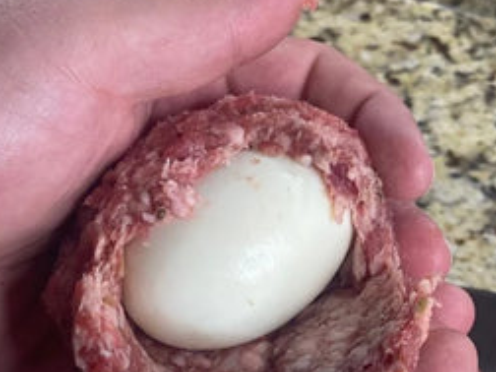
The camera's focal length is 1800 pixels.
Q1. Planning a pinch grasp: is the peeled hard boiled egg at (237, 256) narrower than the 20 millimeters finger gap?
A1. No.

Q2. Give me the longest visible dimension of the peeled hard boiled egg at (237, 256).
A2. 51 millimeters.

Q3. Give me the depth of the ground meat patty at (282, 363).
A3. 411 millimeters.

